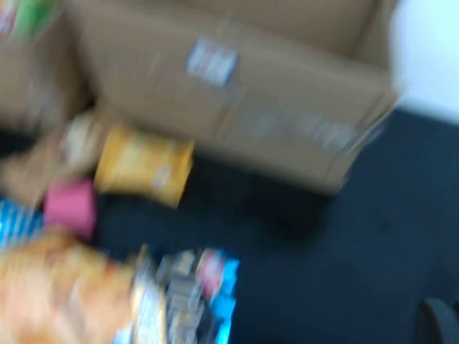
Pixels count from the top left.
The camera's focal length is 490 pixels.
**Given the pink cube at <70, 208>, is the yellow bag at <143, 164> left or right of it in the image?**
right

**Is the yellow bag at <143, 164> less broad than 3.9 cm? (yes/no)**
no

